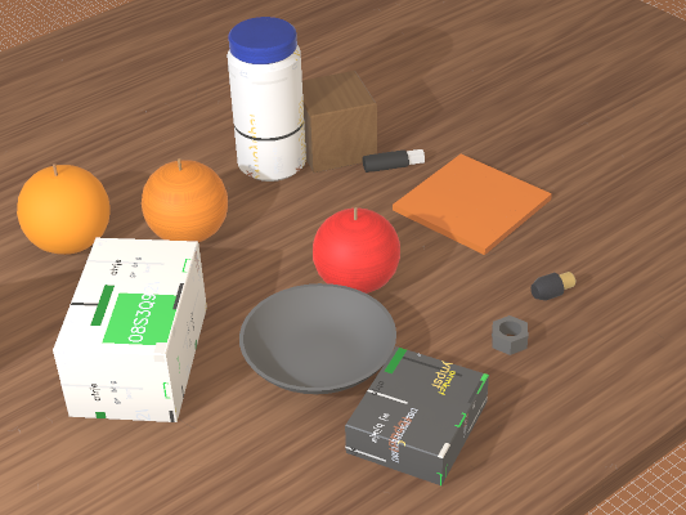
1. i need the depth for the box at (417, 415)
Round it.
84 cm
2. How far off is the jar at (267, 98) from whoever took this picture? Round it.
105 cm
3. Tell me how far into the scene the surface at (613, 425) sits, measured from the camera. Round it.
87 cm
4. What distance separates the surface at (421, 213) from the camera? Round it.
106 cm
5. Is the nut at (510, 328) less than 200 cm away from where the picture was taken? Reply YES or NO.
YES
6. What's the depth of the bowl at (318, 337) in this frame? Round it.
94 cm
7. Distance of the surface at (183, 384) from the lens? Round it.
90 cm
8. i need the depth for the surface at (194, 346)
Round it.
94 cm
